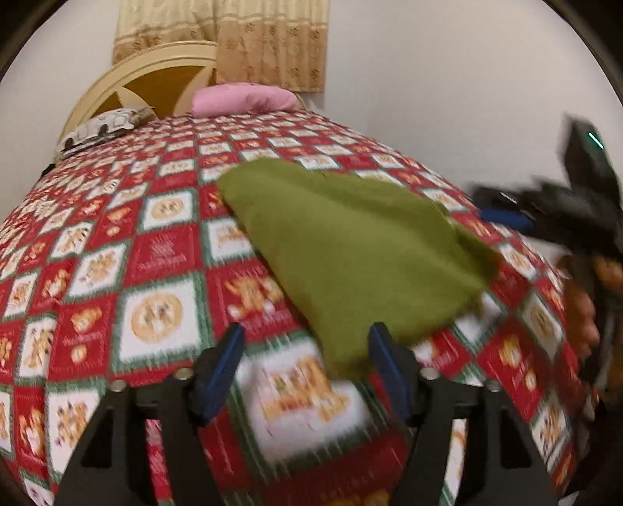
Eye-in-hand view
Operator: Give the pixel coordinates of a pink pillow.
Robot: (243, 99)
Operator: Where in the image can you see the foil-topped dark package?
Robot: I can't see the foil-topped dark package here.
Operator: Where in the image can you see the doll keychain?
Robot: I don't see the doll keychain anywhere in the frame.
